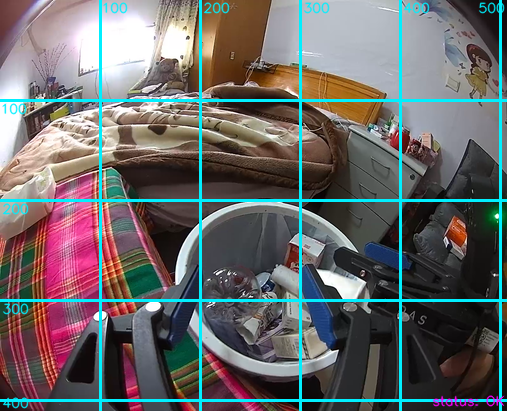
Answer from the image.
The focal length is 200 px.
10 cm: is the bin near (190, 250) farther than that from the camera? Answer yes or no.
Yes

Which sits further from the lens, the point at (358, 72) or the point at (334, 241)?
The point at (358, 72)

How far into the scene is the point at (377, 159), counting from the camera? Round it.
68 cm

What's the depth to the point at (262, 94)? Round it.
92 cm

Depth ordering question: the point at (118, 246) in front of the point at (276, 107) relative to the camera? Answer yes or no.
Yes

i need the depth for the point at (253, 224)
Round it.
30 cm

